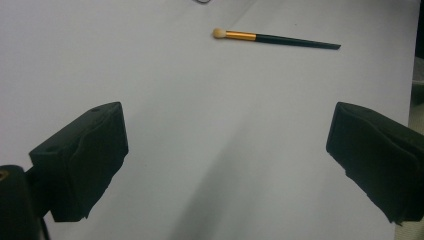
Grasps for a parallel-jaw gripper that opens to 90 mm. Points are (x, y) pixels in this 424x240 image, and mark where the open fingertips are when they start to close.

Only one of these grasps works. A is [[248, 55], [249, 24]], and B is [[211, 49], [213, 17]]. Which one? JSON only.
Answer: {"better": "A", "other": "off_balance"}

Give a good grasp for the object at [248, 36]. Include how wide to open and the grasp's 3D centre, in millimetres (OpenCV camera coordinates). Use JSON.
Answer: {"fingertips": [[276, 33], [281, 50]], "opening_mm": 28, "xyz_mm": [78, -92, 253]}

